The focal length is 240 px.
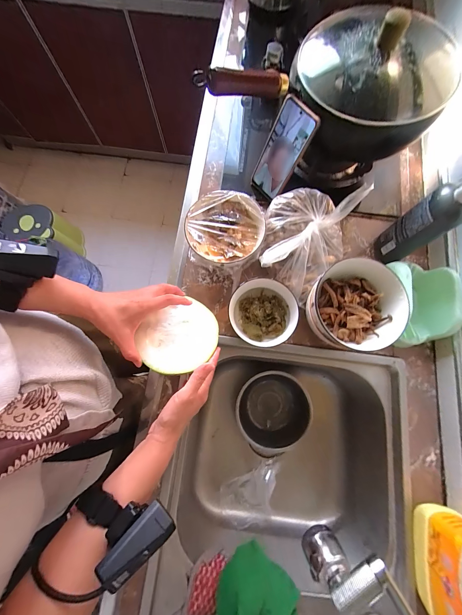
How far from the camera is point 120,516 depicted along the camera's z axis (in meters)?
0.250

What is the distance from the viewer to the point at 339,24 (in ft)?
1.478

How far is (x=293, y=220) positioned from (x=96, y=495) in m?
0.492

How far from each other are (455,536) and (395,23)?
74.1 centimetres

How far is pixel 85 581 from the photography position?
21.8 cm

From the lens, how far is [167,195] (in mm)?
1499

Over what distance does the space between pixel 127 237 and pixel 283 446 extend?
145.3cm

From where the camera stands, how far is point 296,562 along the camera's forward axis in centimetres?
47.9

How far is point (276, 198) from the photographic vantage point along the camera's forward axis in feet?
1.540

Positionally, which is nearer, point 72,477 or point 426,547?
point 72,477

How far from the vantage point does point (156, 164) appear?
148.5 cm

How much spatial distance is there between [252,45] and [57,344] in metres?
1.077

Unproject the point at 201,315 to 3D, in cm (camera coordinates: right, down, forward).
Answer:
(-5.3, 1.5, 42.3)

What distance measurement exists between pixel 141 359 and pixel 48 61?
1.486 meters

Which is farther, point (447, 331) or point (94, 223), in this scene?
point (94, 223)

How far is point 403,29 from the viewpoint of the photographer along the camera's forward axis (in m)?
0.354

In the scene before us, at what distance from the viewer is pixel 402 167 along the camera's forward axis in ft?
1.850

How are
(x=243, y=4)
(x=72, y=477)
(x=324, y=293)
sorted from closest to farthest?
1. (x=72, y=477)
2. (x=324, y=293)
3. (x=243, y=4)

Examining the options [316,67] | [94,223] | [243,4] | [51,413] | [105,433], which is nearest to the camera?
[51,413]

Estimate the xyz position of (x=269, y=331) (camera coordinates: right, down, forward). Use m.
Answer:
(0.073, 0.045, 0.445)

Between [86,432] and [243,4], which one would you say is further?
[243,4]

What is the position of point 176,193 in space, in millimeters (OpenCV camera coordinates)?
(-343, -712, 1488)

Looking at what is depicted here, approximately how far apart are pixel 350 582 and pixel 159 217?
1588 mm
